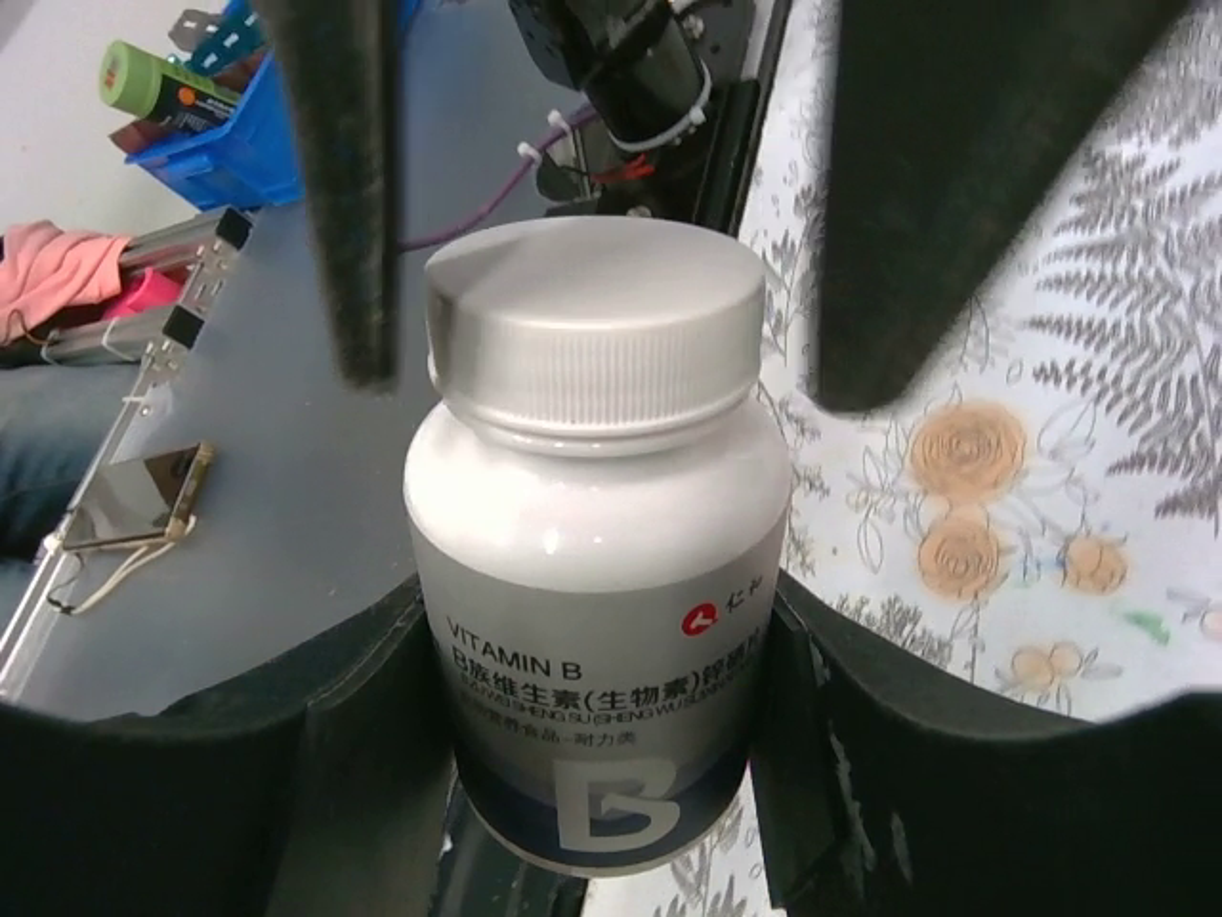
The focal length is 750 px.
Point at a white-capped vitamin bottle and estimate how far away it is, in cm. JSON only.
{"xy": [596, 478], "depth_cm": 8.0}
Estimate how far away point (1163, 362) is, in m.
0.252
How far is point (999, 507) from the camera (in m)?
0.259
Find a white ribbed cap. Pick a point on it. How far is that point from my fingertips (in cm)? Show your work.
Where the fingertips would meet: at (604, 563), depth ≈ 14.9 cm
White ribbed cap: at (575, 325), depth ≈ 7.0 cm
Forward = object depth - fingertip depth = 7.0 - 14.9 = -7.9 cm
Right of the fingertips ≈ -0.2 cm
Down from the fingertips ≈ -3.2 cm
Straight-line distance = sqrt(forward^2 + right^2 + down^2) = sqrt((-7.9)^2 + (-0.2)^2 + (-3.2)^2) = 8.5 cm
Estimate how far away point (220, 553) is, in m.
0.496
